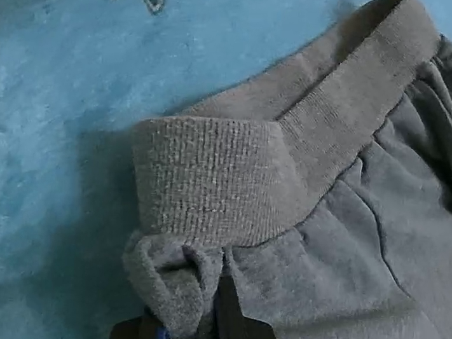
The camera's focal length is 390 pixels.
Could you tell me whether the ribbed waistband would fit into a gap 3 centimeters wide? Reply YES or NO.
NO

